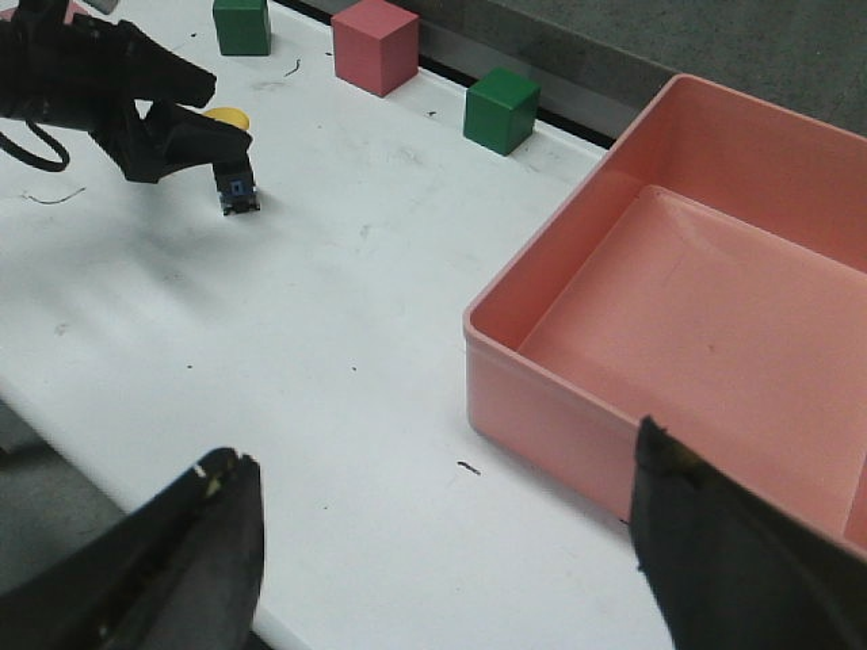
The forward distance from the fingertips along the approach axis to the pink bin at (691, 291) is 38 centimetres.
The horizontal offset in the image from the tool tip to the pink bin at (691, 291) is 19 centimetres to the right.
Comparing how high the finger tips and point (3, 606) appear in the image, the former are higher.
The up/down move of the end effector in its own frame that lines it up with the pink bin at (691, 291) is 9 centimetres down.
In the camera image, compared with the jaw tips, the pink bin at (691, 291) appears higher.
